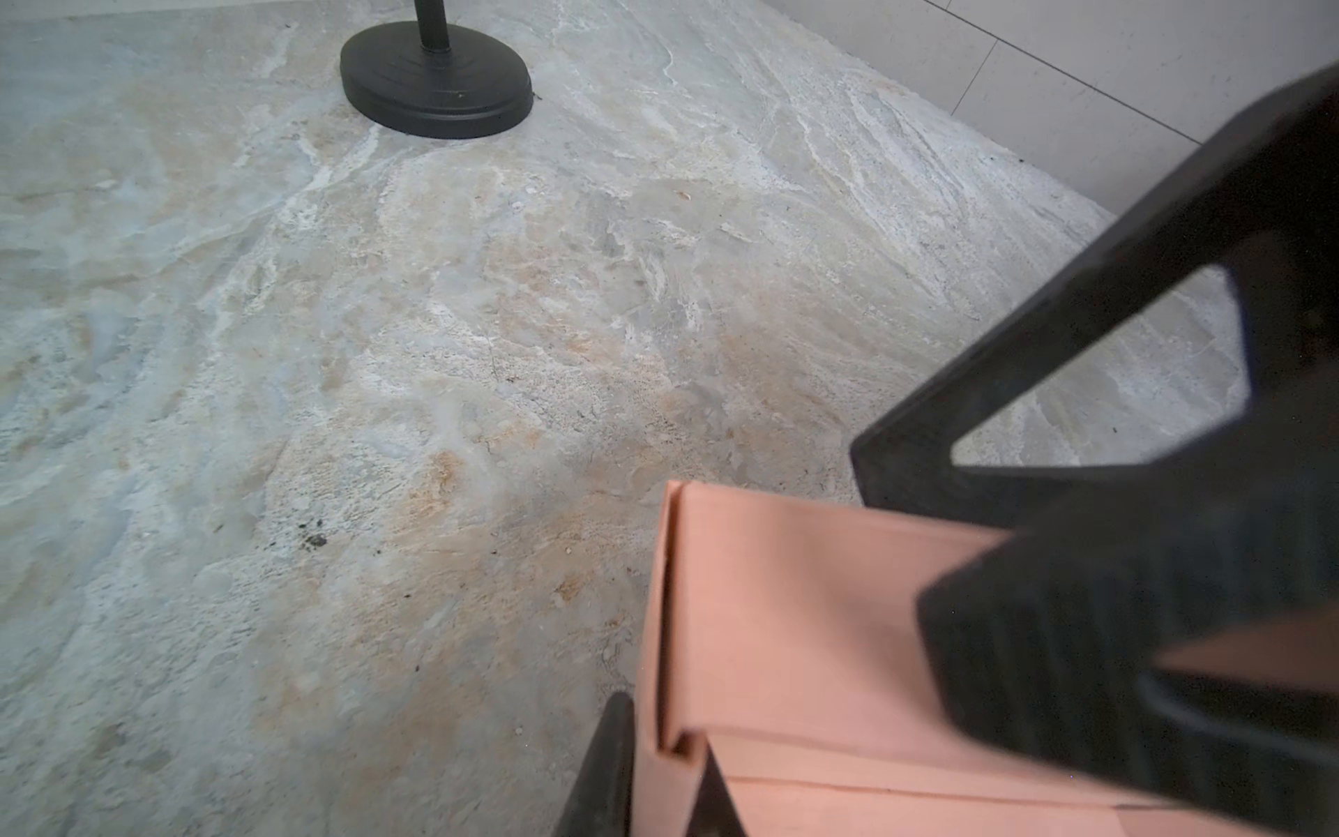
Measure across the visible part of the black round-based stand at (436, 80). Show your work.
Actual size ~ 10.8 cm
Edge pixels: (364, 30), (506, 129)
Size in the image = sqrt((506 - 364)**2 + (129 - 30)**2) = 173 px
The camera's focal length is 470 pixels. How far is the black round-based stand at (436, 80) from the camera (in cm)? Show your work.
Depth = focal length * actual size / size in the image = 470 * 10.8 / 173 = 29.3 cm
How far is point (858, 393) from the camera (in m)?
0.233
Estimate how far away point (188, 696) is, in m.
0.128
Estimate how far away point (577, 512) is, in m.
0.175
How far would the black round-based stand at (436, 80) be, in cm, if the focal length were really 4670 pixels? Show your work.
Depth = focal length * actual size / size in the image = 4670 * 10.8 / 173 = 291.5 cm
